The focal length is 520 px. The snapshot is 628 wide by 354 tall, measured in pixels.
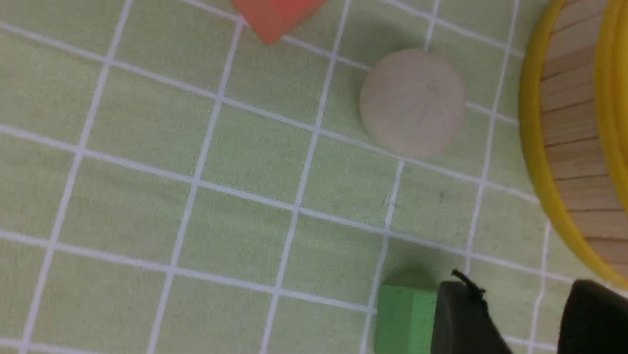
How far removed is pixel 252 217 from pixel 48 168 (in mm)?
87

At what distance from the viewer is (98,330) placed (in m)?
0.21

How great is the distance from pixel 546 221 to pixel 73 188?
0.24 meters

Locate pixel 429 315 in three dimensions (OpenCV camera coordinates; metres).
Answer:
(0.050, 0.060, 0.227)

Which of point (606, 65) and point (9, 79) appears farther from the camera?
point (606, 65)

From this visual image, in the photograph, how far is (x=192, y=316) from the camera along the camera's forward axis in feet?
0.75

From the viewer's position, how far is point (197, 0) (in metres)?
0.25

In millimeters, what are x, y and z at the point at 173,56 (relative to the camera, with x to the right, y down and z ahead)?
(-63, -54, 239)

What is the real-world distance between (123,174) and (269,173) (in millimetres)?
64

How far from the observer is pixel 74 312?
0.21 meters

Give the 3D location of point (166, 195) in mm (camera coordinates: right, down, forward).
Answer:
(-64, 8, 230)

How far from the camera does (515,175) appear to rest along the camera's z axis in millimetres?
292

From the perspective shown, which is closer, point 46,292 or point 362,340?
point 46,292

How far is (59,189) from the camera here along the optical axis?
0.22 meters

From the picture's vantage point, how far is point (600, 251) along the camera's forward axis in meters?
0.28

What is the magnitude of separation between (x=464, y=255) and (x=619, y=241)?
75 millimetres

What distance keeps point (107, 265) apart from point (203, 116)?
0.250 feet

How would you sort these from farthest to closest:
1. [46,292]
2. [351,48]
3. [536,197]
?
[536,197], [351,48], [46,292]

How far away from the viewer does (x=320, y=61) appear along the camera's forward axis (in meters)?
0.26

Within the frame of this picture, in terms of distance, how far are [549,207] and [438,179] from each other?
0.07 metres

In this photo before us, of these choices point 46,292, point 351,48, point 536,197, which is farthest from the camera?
point 536,197

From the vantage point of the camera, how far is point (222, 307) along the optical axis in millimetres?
232
